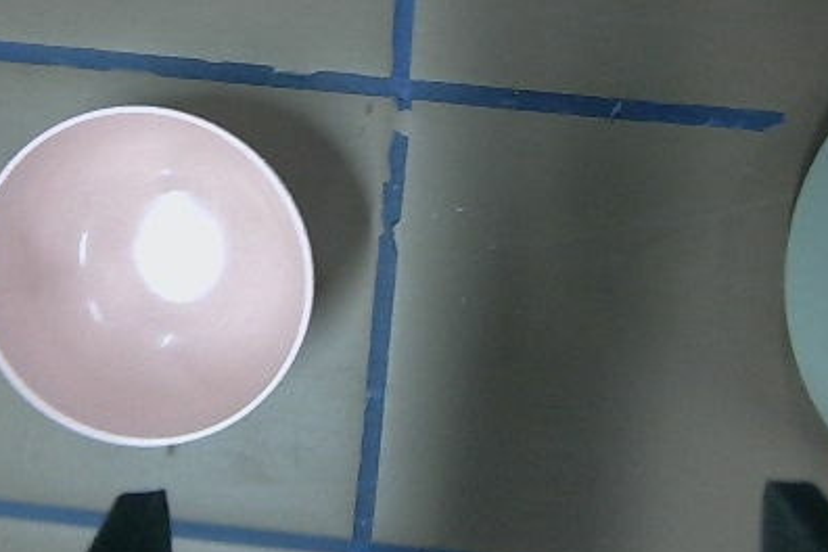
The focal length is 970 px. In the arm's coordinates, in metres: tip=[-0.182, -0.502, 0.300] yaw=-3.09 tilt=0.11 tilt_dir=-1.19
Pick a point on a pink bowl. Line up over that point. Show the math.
Pink bowl: pixel (143, 262)
Going straight down, the gripper lands at: (438, 277)
Gap right in the picture ≈ -0.145 m
Gap up in the picture ≈ 0.010 m
Picture right, in the arm's axes = (cos(yaw), sin(yaw)) = (cos(-3.09), sin(-3.09)) = (-0.999, -0.052)
Picture up, in the arm's axes = (-sin(yaw), cos(yaw)) = (0.052, -0.999)
Move = gap right × picture right + gap up × picture up = -0.145 × (-0.999, -0.052) + 0.010 × (0.052, -0.999) = (0.145, -0.002) m
Target = tip + move = (-0.182, -0.502) + (0.145, -0.002) = (-0.037, -0.504) m
Length of the move = √(0.145² + (-0.002)²) = 0.145 m
Lined up before moving (within 0.02 m)? 0.145 ≥ 0.02, so no
